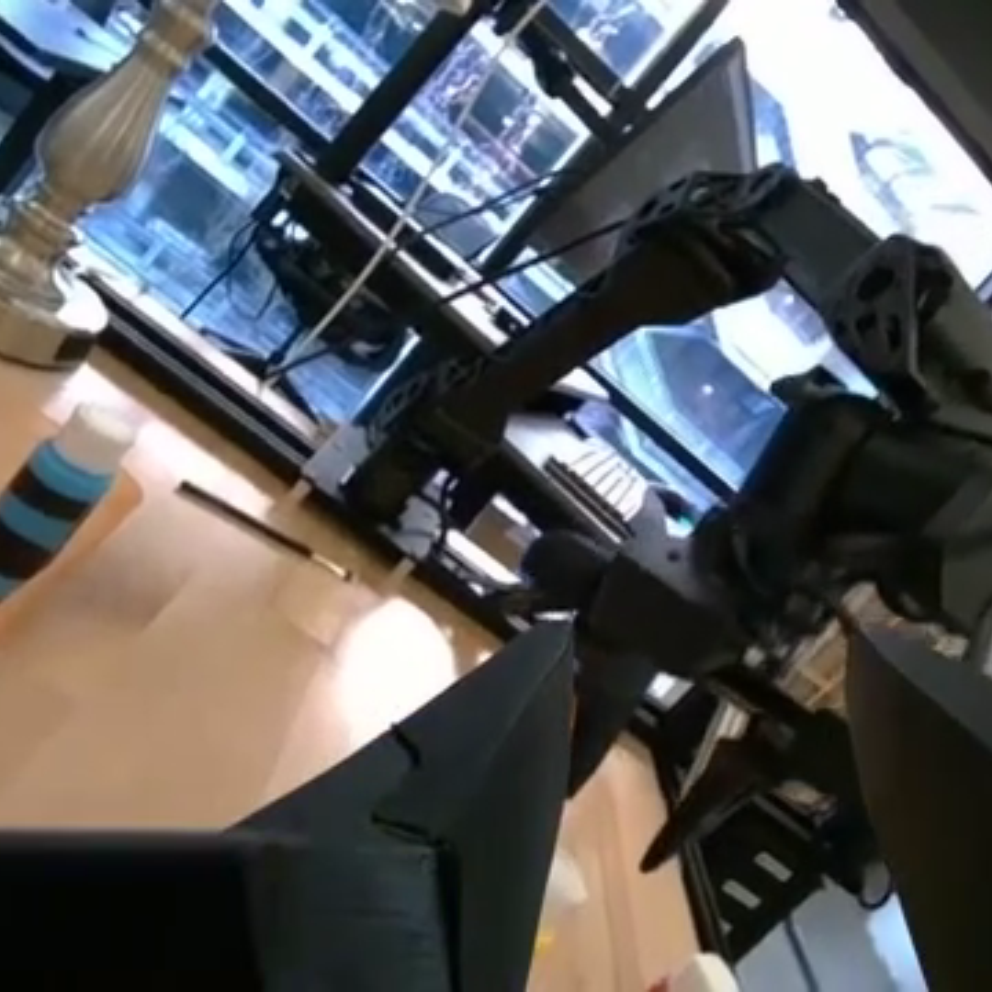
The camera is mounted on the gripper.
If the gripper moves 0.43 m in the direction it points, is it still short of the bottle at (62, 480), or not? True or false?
false
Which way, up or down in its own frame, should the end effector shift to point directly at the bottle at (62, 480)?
down
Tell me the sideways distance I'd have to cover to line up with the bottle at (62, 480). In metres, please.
0.261 m left
